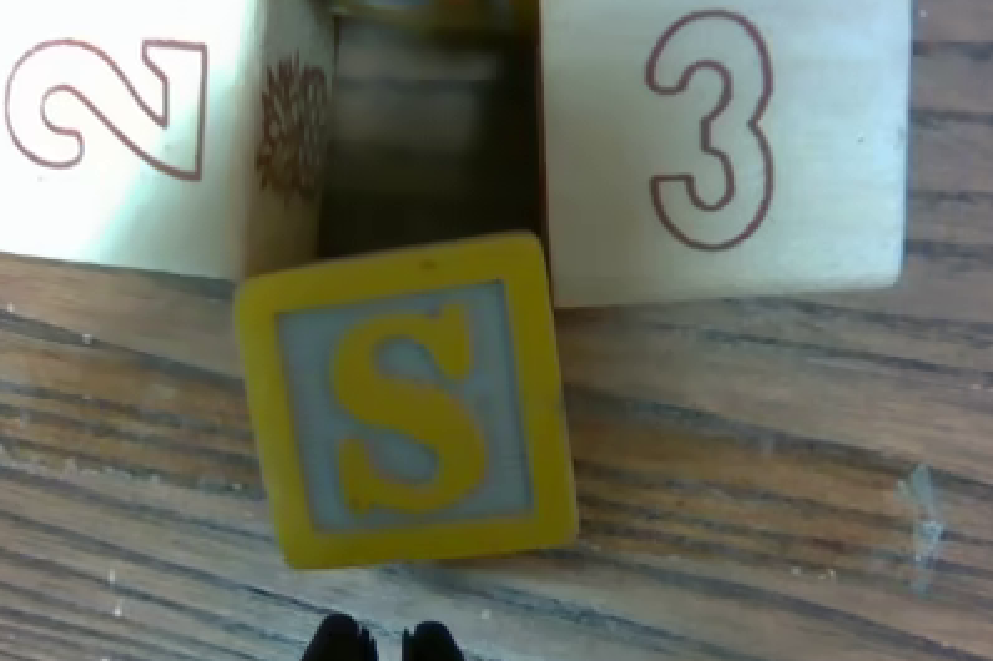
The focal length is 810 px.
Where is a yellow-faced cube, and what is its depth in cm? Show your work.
Position in the image: (400, 357)
Edge pixels: (254, 425), (559, 386)
Apparent span = √((559 − 254)² + (425 − 386)²) = 307 px
True span ≈ 3.0 cm
Distance = focal length × true span ÷ apparent span = 810 × 3.0 ÷ 307 = 7.9 cm
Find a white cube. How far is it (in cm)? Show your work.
Position in the image: (722, 58)
Edge pixels: (544, 134), (907, 111)
Apparent span = √((907 − 544)² + (134 − 111)²) = 364 px
True span ≈ 3.1 cm
Distance = focal length × true span ÷ apparent span = 810 × 3.1 ÷ 364 = 6.9 cm
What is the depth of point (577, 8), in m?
0.070
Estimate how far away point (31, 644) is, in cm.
12.4
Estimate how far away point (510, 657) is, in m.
0.115
